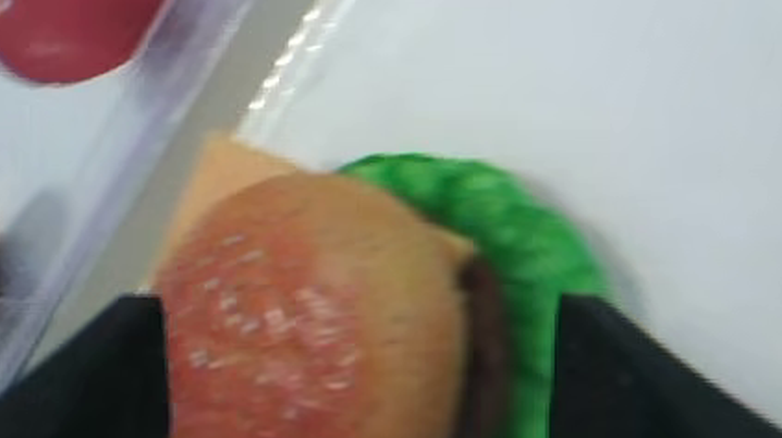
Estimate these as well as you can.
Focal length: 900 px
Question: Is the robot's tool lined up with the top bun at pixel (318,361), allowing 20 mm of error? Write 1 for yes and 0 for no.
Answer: 0

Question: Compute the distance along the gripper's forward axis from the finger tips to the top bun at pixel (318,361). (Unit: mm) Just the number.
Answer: 62

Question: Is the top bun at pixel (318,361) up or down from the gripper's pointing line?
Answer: down

